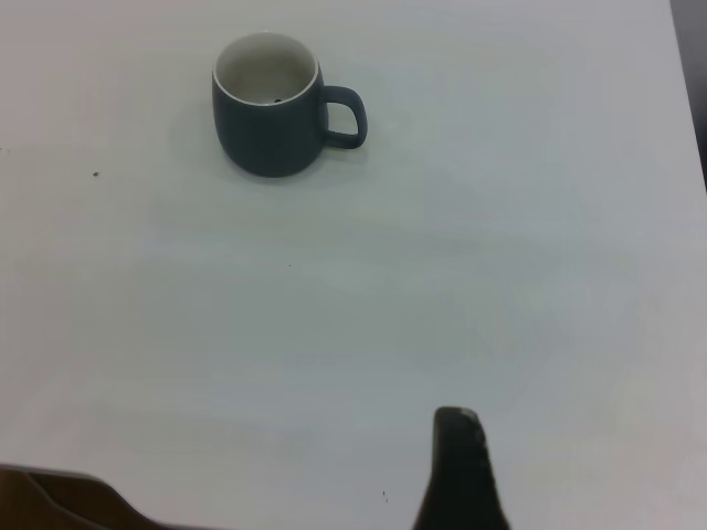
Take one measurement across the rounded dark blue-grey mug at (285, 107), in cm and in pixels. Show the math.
Actual size: about 11.4 cm
Edges: (254, 33), (309, 165)
Size in pixels = sqrt((309 - 254)^2 + (165 - 33)^2) = 143 px
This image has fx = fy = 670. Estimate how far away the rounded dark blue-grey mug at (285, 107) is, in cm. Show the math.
Depth = focal length * actual size / size in pixels = 670 * 11.4 / 143 = 53.4 cm
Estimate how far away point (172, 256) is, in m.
0.526
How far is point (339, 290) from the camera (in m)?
0.513
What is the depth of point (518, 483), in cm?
44.8
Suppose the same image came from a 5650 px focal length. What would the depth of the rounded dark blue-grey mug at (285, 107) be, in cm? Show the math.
Depth = focal length * actual size / size in pixels = 5650 * 11.4 / 143 = 450.4 cm
